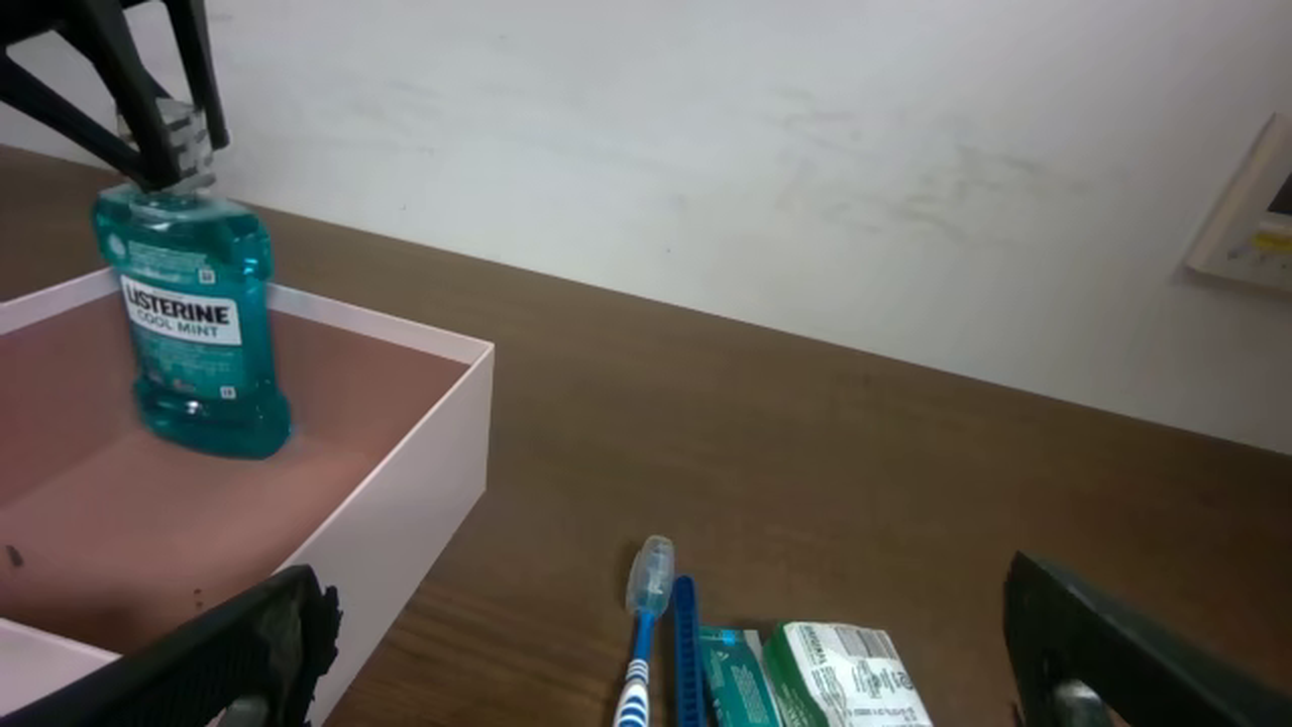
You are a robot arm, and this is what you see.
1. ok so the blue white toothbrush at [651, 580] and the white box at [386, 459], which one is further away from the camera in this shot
blue white toothbrush
